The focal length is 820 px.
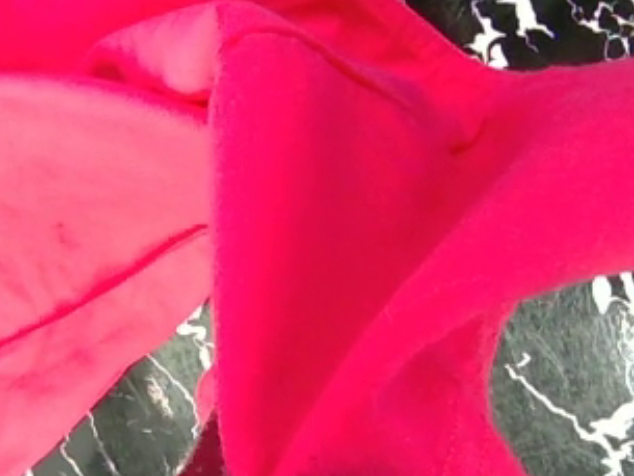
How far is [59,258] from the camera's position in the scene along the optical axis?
36.6cm

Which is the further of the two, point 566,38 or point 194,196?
point 194,196

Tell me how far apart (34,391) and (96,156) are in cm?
13.5

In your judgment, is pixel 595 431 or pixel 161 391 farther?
pixel 161 391

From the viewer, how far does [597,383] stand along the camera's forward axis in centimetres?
31.7

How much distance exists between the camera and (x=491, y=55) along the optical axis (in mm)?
300

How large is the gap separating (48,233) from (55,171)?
1.49 inches

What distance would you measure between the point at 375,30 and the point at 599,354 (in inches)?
5.82

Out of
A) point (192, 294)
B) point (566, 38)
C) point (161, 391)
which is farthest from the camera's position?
point (161, 391)

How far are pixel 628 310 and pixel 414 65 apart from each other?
12.0 cm

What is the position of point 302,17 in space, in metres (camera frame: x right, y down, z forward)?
(-0.006, -0.079, 0.304)

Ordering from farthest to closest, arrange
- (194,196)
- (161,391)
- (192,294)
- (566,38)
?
(161,391)
(192,294)
(194,196)
(566,38)

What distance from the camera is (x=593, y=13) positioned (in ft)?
0.94

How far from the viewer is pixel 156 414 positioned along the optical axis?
0.38 meters

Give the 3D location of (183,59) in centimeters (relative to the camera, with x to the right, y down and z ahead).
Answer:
(-4.8, -6.4, 29.8)

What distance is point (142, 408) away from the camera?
1.258 feet

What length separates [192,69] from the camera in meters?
0.30

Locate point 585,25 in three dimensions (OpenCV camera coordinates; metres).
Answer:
(0.090, -0.071, 0.289)

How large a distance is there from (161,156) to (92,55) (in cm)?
5.1

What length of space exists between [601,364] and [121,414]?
0.724ft

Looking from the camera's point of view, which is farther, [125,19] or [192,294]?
[192,294]

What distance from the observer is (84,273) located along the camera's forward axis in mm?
366

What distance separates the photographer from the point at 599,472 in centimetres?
32.6
